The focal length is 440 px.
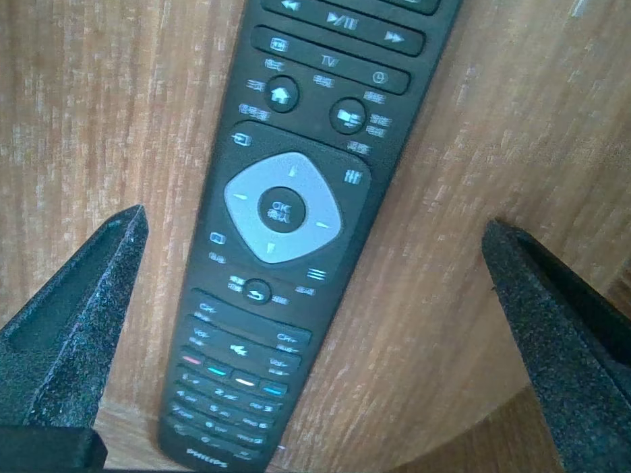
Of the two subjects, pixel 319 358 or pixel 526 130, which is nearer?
pixel 526 130

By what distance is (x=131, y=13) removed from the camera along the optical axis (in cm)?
12.5

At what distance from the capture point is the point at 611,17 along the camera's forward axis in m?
0.111

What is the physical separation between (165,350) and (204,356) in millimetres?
37

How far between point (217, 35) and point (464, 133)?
0.249 ft

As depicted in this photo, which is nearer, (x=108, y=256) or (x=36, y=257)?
(x=108, y=256)

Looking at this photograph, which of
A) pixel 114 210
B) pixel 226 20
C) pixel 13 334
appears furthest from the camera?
pixel 114 210

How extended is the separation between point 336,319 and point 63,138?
0.115 m

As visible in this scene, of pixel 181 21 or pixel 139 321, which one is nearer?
pixel 181 21

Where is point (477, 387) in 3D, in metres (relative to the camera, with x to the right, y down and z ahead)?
(0.058, 0.054, 0.161)

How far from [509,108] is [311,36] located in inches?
2.25

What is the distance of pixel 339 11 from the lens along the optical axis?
101mm

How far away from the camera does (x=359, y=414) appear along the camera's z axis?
0.174 metres

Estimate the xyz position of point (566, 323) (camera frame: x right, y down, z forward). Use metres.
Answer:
(0.047, 0.016, 0.085)

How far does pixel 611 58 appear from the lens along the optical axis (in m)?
0.114

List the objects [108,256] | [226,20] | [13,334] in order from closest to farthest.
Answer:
[13,334] → [108,256] → [226,20]

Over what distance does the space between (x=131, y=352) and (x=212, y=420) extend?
4.9 centimetres

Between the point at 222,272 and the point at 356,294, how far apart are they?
0.154 feet

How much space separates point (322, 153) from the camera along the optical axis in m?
0.114

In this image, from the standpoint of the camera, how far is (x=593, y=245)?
13.4 cm

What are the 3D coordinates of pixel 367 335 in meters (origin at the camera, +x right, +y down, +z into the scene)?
(0.018, 0.036, 0.158)

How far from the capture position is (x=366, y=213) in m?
0.121

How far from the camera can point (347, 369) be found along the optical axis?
0.543 ft
